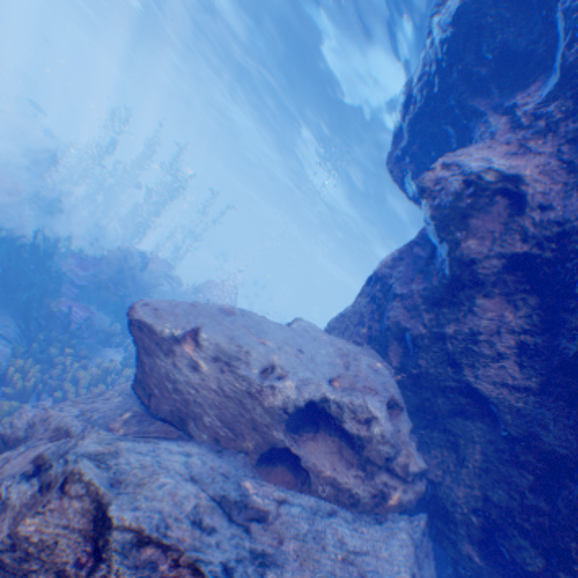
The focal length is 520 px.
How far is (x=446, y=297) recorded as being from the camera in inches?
255

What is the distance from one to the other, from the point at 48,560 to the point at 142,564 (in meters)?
0.77

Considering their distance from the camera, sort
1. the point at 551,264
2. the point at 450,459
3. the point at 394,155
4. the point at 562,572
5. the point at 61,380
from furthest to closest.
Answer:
the point at 61,380, the point at 394,155, the point at 450,459, the point at 551,264, the point at 562,572

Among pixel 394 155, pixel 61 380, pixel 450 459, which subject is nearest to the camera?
pixel 450 459

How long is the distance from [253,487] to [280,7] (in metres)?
18.0

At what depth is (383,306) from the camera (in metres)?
7.77

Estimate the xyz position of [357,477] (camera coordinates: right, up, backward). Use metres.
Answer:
(0.84, -2.32, -6.03)

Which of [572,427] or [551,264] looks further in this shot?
[551,264]

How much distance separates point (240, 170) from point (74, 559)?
172 ft

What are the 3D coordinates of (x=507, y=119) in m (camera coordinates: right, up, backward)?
(2.67, 1.99, -6.59)

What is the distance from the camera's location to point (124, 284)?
18102mm

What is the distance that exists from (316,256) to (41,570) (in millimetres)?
60344

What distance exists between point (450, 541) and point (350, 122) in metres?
19.0

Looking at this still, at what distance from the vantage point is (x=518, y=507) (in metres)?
5.32

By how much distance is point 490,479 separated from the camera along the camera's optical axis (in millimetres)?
5851

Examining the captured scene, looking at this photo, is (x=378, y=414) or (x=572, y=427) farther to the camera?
(x=378, y=414)

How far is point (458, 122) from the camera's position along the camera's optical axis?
25.4 feet

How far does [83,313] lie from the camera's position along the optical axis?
1250 cm

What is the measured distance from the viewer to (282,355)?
6.47m

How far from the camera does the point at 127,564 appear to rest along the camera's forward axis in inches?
147

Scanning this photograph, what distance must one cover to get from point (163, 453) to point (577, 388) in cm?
404

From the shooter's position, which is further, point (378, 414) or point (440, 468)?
point (440, 468)

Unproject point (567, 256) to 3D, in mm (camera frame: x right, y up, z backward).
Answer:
(2875, 302, -5304)
